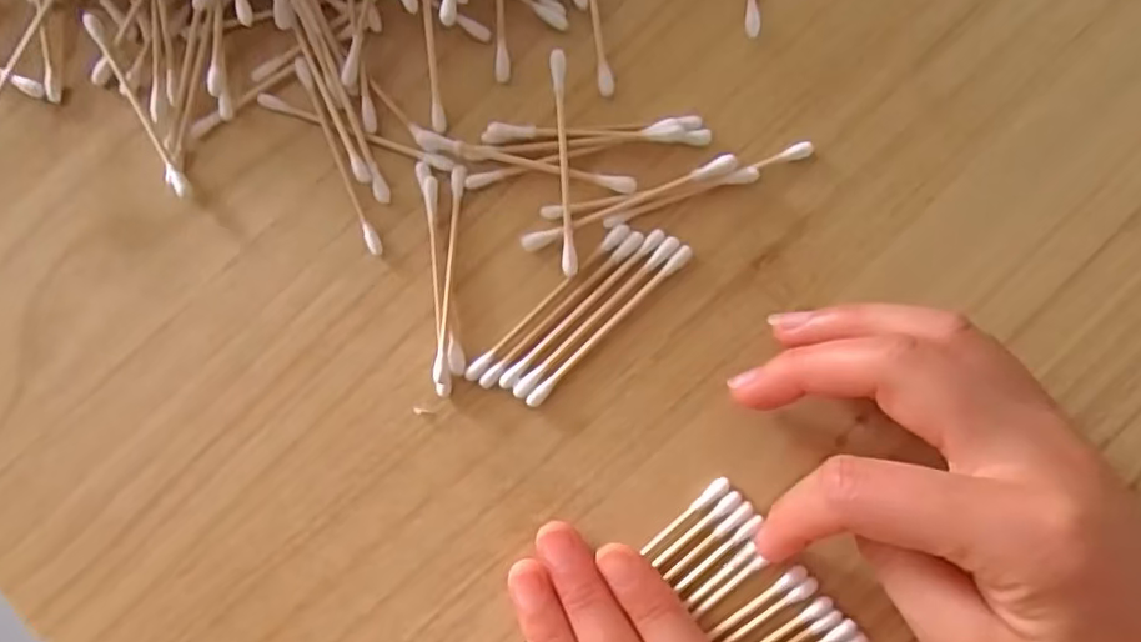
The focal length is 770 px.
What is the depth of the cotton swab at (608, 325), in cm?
24.7
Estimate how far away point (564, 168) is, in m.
0.246
